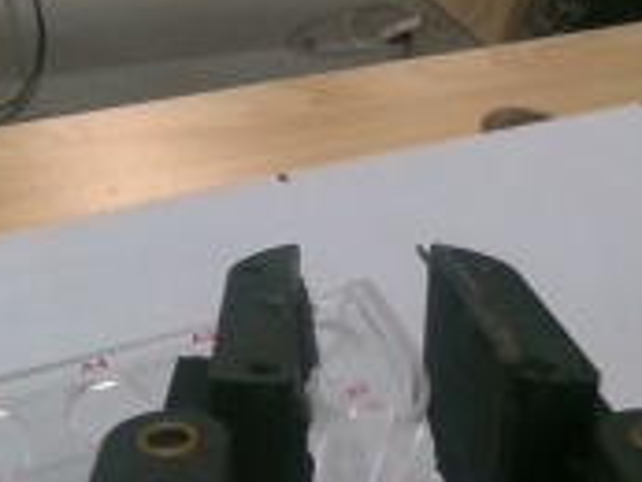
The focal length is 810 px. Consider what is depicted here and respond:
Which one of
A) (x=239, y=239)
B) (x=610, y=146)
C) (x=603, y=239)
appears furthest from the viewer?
(x=610, y=146)

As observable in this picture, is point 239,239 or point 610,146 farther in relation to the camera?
point 610,146

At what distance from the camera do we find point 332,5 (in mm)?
2063

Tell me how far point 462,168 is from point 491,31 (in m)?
1.632

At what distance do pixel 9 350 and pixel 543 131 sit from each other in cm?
25.9

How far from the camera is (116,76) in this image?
5.549 ft

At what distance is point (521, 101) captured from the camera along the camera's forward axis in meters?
0.446

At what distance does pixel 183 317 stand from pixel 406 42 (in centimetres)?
175.6

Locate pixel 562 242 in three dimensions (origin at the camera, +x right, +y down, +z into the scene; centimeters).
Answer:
(9.5, 0.1, 32.6)

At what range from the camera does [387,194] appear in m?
0.337

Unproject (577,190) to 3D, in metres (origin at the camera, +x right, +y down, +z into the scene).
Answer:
(0.110, -0.021, 0.355)

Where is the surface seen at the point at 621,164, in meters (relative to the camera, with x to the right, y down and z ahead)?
(0.135, -0.034, 0.374)

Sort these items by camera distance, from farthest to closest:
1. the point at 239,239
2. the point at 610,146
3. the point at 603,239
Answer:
the point at 610,146 > the point at 603,239 > the point at 239,239

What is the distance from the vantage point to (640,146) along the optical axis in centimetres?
38.8

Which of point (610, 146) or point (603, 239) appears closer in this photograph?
point (603, 239)

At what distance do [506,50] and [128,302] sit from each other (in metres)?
0.310

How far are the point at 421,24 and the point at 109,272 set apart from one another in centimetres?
185.6

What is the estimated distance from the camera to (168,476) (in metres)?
0.065

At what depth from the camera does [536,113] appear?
0.438 metres

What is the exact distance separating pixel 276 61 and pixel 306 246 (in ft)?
5.124

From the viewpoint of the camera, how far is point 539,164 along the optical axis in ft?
1.202

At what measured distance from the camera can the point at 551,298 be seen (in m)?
0.301
